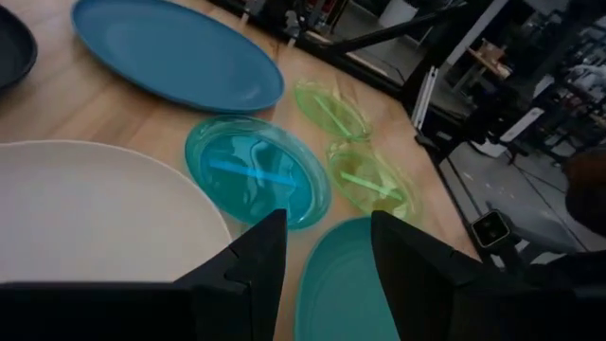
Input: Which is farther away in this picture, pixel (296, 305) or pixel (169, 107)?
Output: Pixel (169, 107) is further.
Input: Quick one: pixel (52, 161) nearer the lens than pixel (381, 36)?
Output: Yes.
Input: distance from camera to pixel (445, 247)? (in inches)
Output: 3.0 in.
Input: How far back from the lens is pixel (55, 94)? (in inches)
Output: Roughly 10.4 in from the viewpoint.
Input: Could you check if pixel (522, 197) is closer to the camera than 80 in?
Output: No.
